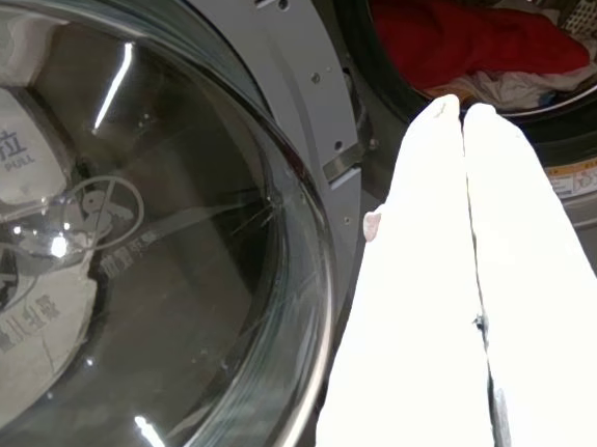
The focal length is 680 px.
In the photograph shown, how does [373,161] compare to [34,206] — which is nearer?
[34,206]

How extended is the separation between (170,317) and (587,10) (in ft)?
2.67

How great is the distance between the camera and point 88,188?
441 millimetres

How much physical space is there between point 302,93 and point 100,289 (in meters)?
0.19

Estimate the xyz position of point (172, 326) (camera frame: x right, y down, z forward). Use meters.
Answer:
(-0.083, 0.068, 0.482)

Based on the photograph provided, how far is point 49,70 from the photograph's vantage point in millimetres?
394

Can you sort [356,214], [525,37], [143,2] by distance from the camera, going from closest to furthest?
[143,2] → [356,214] → [525,37]

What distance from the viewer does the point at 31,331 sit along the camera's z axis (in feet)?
1.50

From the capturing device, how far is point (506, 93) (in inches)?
35.23

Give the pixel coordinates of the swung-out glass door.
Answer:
[15, 205]

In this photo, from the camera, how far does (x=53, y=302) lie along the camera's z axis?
1.497ft

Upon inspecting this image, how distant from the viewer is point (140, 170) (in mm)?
445

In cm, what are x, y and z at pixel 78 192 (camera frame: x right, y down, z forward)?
(-13.3, -2.0, 44.0)

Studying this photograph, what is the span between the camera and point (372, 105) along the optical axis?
0.61 meters

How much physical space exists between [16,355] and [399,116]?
0.35 metres

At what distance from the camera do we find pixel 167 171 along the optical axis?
44.7cm

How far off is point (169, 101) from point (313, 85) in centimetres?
11.9
